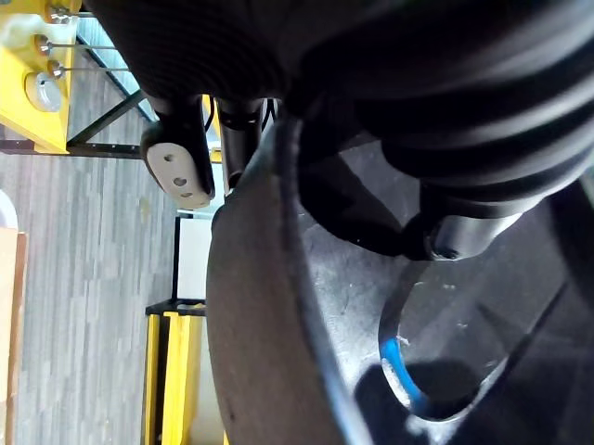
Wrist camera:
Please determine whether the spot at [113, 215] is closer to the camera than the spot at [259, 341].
no
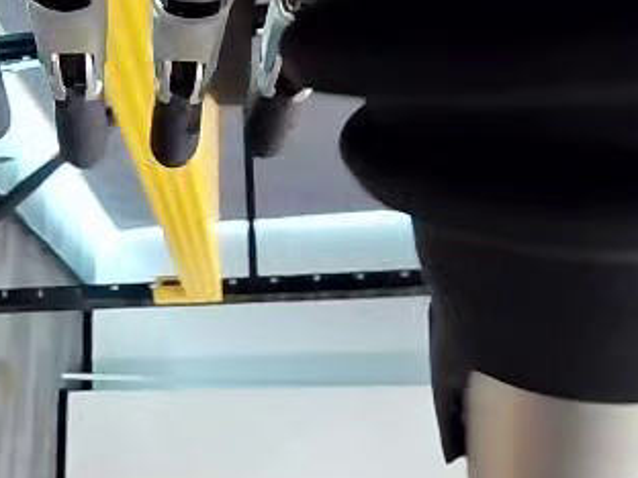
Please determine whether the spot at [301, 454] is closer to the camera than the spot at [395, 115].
no
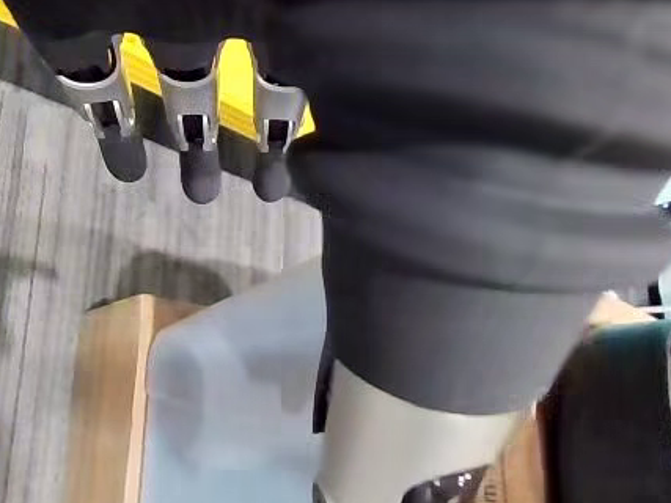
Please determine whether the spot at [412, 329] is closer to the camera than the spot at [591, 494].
yes
